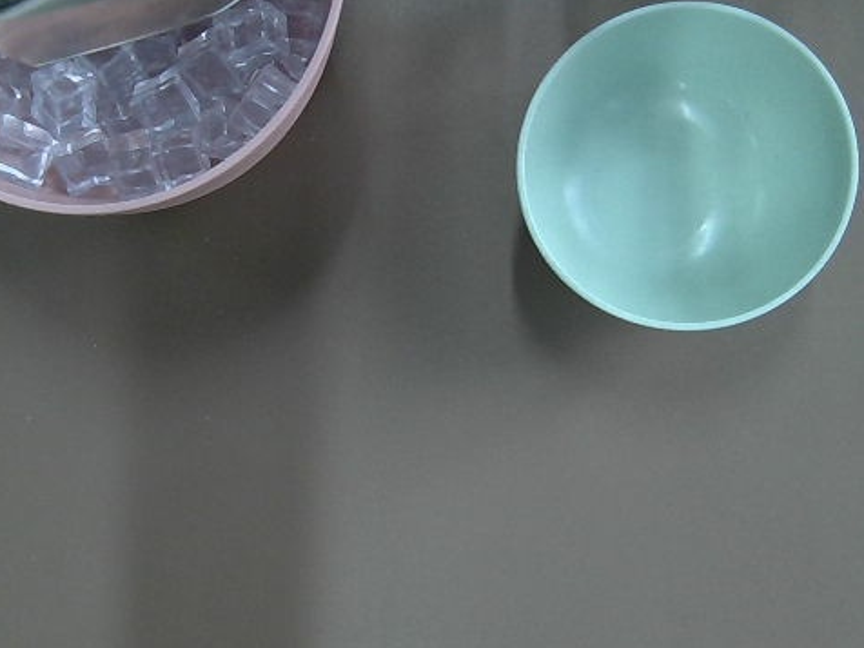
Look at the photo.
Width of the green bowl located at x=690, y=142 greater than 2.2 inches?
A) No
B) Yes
B) Yes
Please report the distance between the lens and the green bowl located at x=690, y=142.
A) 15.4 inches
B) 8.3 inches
A) 15.4 inches
